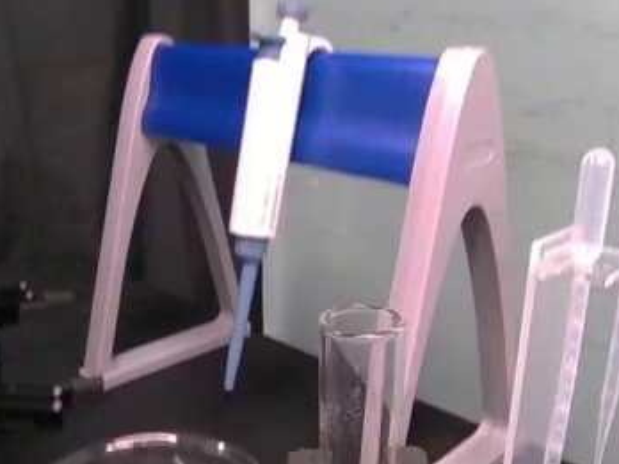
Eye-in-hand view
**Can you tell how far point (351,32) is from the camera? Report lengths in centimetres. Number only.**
87.9

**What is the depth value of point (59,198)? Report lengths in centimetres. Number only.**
87.4

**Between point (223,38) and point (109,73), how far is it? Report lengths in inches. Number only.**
6.2

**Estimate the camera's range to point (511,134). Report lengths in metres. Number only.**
0.770

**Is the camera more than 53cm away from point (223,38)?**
Yes

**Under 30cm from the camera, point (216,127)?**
No

